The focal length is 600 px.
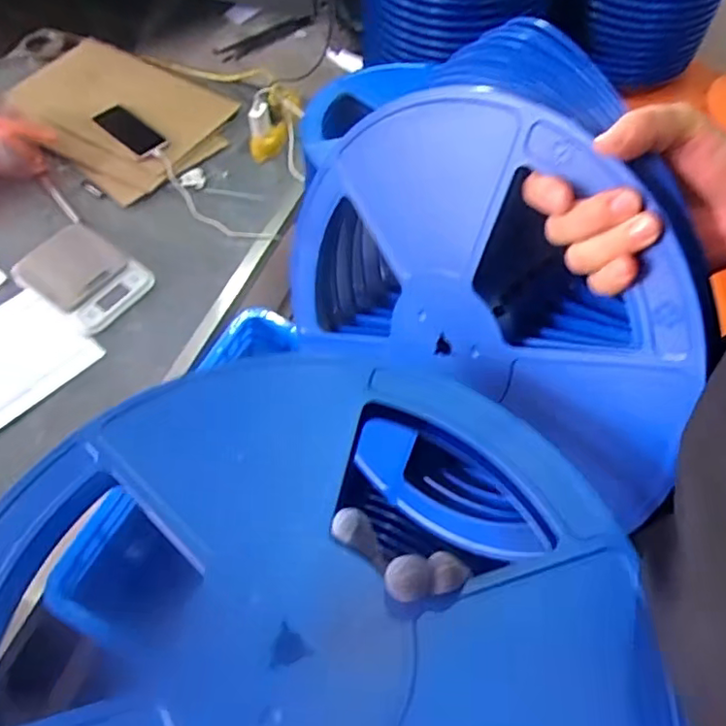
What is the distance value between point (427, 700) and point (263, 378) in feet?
0.611

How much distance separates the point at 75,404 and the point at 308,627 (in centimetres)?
76.3

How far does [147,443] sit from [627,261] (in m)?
0.267

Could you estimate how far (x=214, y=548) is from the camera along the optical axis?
0.284 meters

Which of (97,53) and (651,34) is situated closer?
(651,34)

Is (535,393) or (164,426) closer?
(164,426)

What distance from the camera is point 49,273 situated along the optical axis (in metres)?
1.026

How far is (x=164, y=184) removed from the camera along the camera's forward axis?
112.6 cm

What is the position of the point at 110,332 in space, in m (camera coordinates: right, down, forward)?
(-0.406, -0.049, 0.963)

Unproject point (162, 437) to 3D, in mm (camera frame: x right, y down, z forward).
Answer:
(-107, 40, 320)

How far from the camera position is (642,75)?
3.850ft

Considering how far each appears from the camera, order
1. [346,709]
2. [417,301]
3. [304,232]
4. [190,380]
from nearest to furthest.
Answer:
[346,709] < [190,380] < [417,301] < [304,232]

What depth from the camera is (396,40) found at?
1061 millimetres

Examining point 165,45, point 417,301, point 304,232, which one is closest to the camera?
point 417,301

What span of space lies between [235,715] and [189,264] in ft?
2.906

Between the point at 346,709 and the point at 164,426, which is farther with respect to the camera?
the point at 164,426

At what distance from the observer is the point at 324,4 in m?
2.097

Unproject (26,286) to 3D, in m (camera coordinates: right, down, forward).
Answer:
(-0.568, -0.129, 1.013)

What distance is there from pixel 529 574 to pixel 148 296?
0.867 meters

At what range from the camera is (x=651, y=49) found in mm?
1121

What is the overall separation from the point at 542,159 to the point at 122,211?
3.168 ft

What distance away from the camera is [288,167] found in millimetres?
1167

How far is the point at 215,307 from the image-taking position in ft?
3.310
